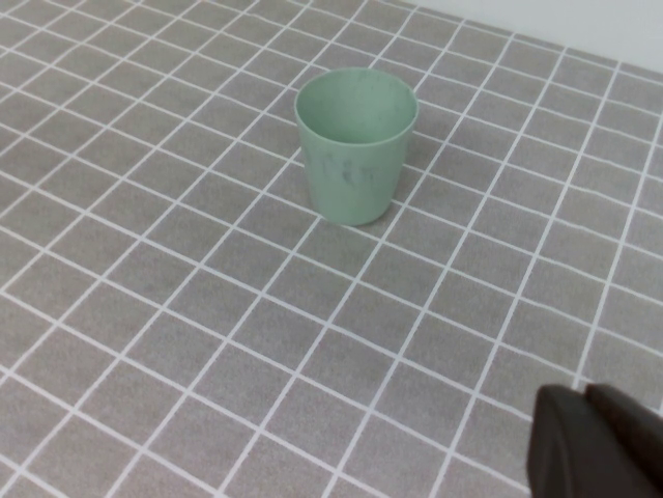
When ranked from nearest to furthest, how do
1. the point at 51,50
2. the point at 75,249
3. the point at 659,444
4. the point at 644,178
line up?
the point at 659,444, the point at 75,249, the point at 644,178, the point at 51,50

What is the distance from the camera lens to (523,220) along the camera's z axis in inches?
18.37

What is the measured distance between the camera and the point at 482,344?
0.398 metres

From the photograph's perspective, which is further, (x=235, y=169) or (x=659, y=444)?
(x=235, y=169)

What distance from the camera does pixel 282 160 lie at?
49.5 cm

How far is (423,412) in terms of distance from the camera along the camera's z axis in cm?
36.8

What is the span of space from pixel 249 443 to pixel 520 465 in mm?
151

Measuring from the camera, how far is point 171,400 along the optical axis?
1.198 feet

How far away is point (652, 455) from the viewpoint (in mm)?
91

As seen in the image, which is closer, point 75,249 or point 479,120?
point 75,249

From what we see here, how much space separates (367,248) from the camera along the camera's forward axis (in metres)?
0.444

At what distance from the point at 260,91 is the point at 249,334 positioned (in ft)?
0.810

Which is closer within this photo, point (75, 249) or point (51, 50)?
point (75, 249)

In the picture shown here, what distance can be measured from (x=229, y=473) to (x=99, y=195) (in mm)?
233

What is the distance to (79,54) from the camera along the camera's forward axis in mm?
569

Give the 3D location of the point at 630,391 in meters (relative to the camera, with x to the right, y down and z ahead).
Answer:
(0.181, 0.078, 0.383)

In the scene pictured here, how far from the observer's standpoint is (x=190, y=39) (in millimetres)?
590

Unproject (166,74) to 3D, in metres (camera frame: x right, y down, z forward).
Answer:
(-0.144, -0.166, 0.556)

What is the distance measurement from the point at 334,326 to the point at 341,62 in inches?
11.26

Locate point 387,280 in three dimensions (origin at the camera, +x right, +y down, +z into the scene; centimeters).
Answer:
(3.9, 1.2, 42.6)

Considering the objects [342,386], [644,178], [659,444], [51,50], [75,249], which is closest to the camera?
[659,444]

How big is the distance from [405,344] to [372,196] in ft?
0.334

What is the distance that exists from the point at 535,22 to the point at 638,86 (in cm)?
11.4
